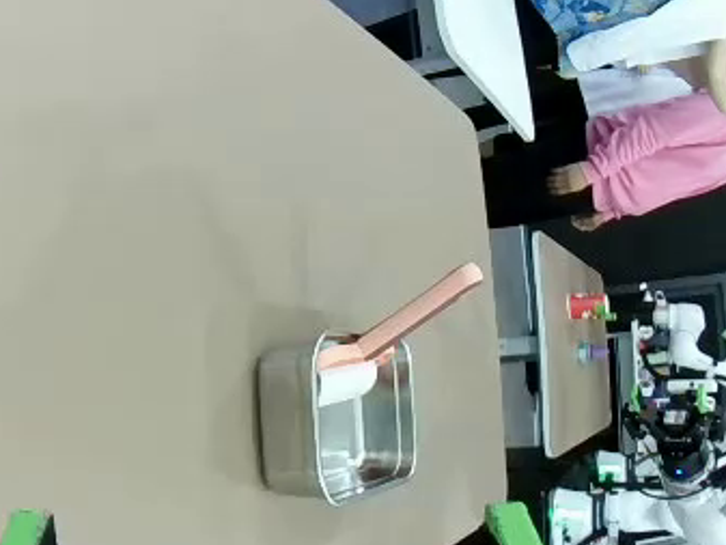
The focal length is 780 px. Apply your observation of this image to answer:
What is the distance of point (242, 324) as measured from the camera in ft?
1.831

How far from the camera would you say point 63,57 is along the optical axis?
424 millimetres

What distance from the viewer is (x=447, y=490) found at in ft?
2.955

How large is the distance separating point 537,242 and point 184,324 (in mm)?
1701

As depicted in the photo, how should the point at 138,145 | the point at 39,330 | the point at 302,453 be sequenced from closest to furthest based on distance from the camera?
the point at 39,330 < the point at 138,145 < the point at 302,453

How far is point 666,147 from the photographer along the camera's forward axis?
2156 mm

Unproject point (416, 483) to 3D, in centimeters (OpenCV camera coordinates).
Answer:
(6.1, 22.5, 81.8)

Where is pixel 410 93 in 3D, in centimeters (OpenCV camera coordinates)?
(6.1, -22.1, 95.3)

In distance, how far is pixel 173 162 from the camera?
509 mm

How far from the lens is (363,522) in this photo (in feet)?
2.270

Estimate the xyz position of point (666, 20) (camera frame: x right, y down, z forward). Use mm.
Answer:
(786, -640, 1833)

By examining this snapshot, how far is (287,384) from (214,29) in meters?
0.274

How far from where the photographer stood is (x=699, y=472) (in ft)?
3.463

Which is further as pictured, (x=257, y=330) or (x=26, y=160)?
(x=257, y=330)

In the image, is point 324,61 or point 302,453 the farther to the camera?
point 324,61

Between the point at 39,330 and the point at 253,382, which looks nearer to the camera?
the point at 39,330

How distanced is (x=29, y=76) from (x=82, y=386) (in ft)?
0.581

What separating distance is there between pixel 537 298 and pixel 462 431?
1130mm

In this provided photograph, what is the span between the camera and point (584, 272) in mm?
2631

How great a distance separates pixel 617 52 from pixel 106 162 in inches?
67.66

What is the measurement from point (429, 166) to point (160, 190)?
0.534 metres

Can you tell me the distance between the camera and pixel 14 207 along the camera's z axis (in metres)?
0.380

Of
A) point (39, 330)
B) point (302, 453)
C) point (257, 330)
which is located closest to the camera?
point (39, 330)
